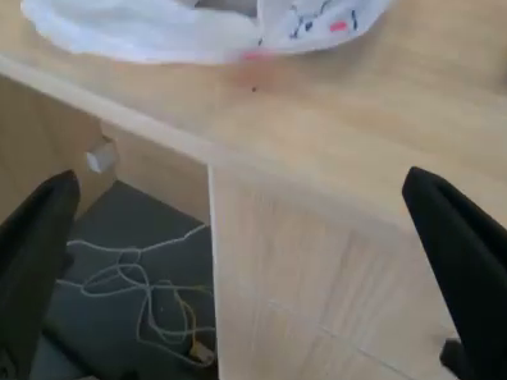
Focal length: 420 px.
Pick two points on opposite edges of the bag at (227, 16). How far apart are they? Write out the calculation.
Real size ≈ 24.0 cm
Endpoints: (26, 16), (379, 16)
Size in the image = 379 − 26 = 353 px
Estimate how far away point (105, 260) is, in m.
1.280
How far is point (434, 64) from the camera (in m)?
0.273
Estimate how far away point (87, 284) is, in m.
1.251
